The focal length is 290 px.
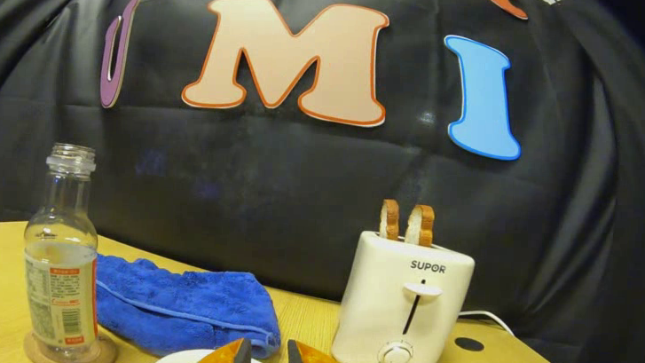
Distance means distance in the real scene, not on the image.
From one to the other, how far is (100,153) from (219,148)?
0.323 meters

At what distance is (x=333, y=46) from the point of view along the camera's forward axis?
50.8cm

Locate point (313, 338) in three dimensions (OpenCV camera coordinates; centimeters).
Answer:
(-0.4, 24.2, 33.1)

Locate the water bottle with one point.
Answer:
[61,283]

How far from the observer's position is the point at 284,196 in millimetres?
506

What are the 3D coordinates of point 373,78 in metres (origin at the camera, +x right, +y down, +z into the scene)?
(0.104, -0.224, 0.506)

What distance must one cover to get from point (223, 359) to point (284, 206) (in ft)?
1.353

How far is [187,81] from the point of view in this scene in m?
0.506

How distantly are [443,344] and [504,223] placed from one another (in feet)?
1.080

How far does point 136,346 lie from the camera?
7.62 inches

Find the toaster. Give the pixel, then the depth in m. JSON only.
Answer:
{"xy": [404, 300], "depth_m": 0.251}

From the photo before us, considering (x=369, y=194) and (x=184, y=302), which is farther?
(x=369, y=194)

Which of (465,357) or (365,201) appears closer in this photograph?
(465,357)

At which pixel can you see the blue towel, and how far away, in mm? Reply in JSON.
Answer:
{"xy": [184, 306], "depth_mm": 262}

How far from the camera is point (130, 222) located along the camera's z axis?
0.519 metres

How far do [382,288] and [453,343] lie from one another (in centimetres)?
25.9

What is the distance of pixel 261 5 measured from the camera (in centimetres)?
51.1

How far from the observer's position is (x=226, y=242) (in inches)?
20.33

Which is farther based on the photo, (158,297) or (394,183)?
(394,183)

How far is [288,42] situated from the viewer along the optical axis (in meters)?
0.506
